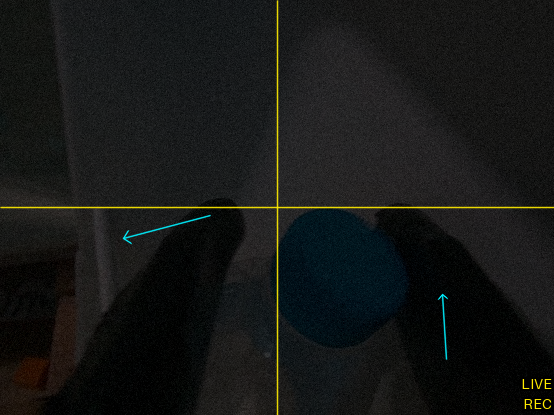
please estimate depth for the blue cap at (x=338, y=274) Roughly 7.4 cm
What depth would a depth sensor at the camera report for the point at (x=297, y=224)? Roughly 8.2 cm
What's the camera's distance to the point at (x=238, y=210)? Roughly 10.3 cm
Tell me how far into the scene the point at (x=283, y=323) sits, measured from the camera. Roughly 8.7 cm
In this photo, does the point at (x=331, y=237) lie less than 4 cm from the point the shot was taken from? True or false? False
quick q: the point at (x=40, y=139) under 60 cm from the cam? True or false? True
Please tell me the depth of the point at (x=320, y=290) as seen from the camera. Roughly 7.2 cm
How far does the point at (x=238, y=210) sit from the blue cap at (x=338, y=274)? Roughly 4.0 cm
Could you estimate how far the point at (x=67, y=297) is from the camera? Roughly 35.8 cm
